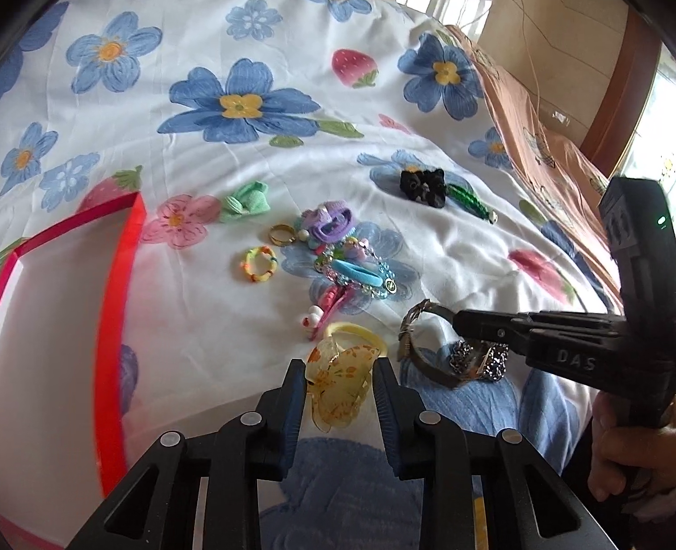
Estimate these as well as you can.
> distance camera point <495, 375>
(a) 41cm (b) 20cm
b
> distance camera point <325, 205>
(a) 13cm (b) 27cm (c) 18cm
b
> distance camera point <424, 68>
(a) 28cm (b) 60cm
b
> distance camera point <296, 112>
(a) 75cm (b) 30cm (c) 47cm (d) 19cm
c
